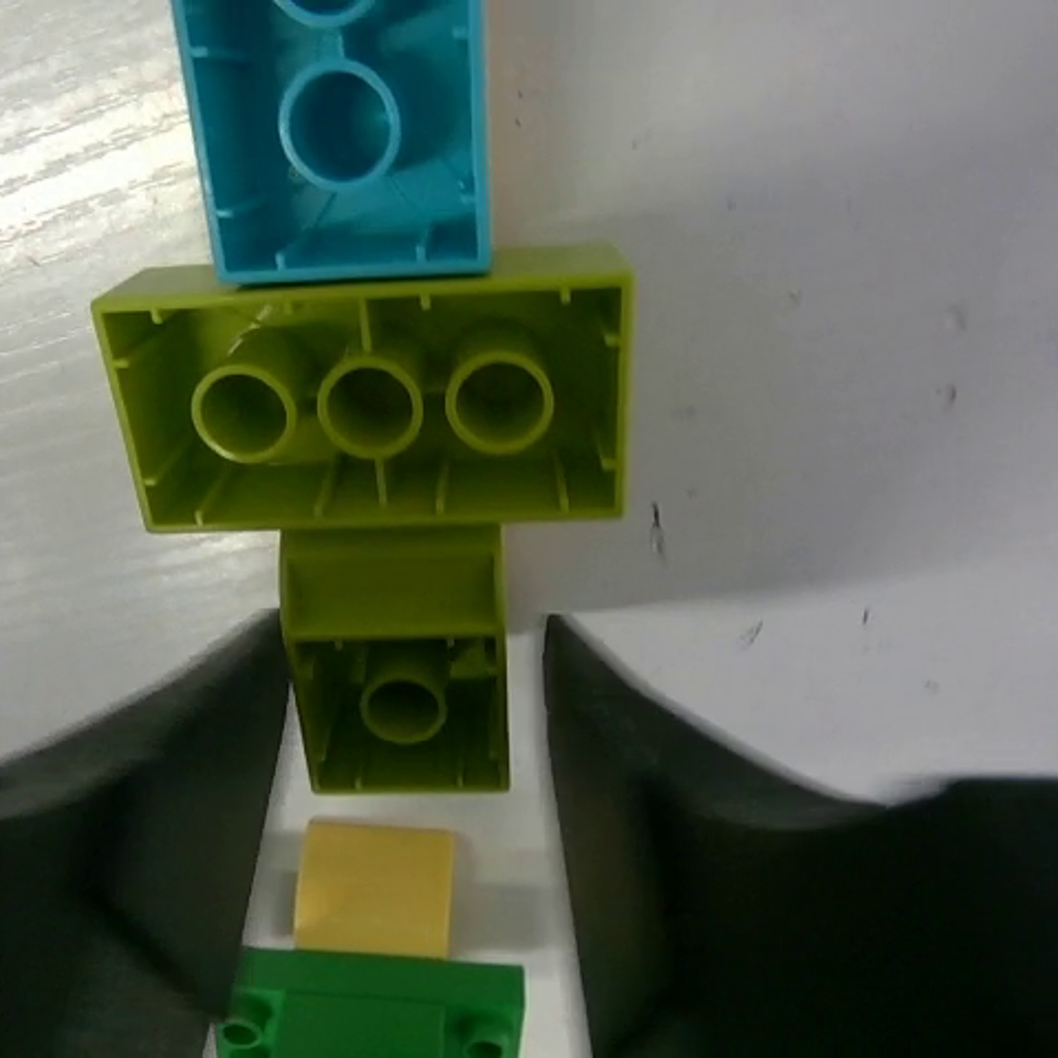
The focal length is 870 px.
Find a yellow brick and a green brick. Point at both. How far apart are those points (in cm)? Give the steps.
Yellow brick: pixel (373, 887), depth ≈ 18.2 cm
Green brick: pixel (373, 1010), depth ≈ 17.1 cm
Offset in the image plane ≈ 2.0 cm
Depth offset = 18.2 − 17.1 = 1.1 cm
Straight-line distance = √(offset in the image plane² + depth offset²) = √(2.0² + 1.1²) = 2.3 cm
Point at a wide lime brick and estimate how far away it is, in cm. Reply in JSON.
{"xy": [362, 397], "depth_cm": 11.4}
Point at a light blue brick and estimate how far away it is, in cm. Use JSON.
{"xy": [329, 133], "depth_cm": 10.4}
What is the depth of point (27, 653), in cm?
16.8
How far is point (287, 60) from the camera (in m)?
0.105
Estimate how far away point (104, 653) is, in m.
0.167
